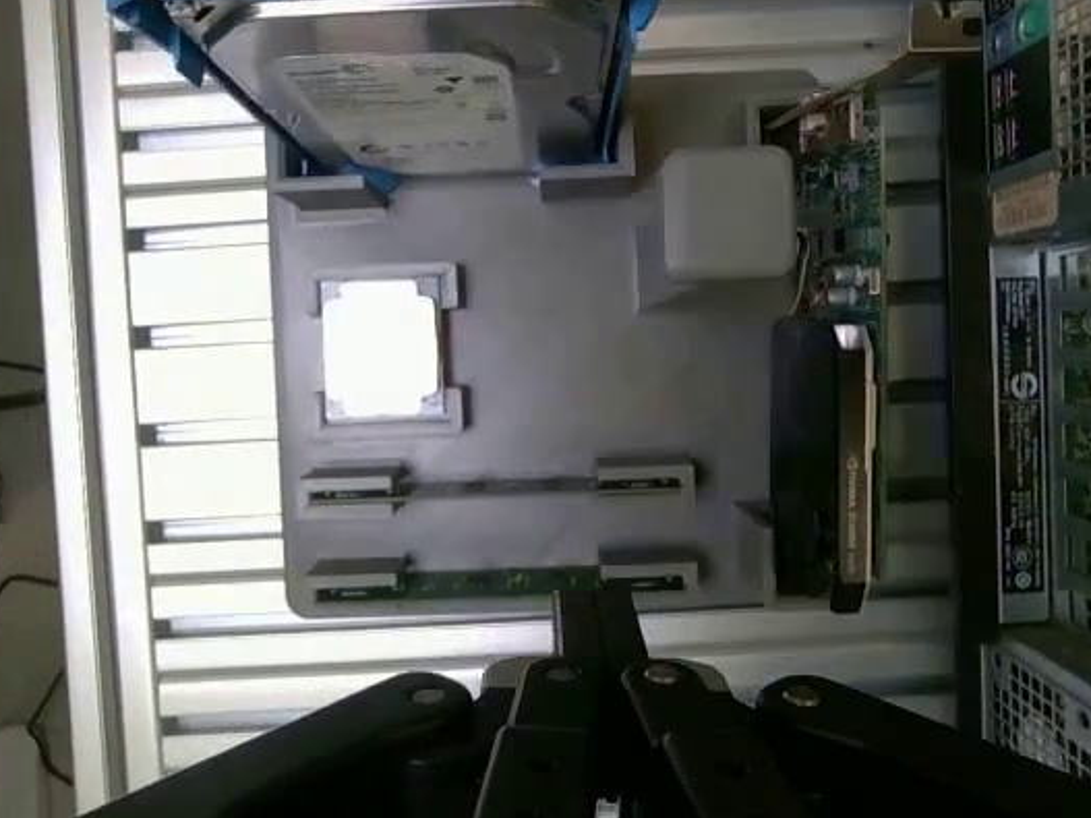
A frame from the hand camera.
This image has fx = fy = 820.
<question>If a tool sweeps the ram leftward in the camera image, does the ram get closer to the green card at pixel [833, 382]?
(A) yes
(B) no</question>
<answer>B</answer>
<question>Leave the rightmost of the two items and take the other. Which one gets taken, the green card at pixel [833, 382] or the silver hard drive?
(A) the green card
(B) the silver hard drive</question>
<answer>B</answer>
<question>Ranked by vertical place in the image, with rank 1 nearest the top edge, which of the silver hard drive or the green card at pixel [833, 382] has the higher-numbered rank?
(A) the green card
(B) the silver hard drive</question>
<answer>A</answer>
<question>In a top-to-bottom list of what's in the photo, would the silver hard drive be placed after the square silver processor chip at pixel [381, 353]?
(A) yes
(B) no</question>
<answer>B</answer>
